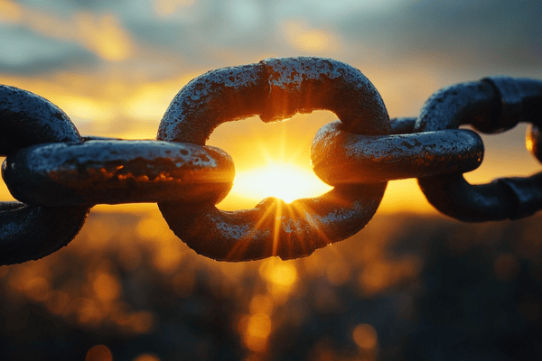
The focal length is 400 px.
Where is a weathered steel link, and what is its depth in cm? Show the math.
Position in the image: (275, 105)
Edge pixels: (235, 260), (313, 58)
Span in the image = sqrt((313 - 235)**2 + (260 - 58)**2) = 217 px
Real span ~ 5.0 cm
Distance = focal length * real span / span in the image = 400 * 5.0 / 217 = 9.2 cm
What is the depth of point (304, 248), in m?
0.095
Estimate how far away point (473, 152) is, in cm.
10.5
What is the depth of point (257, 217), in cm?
9.2
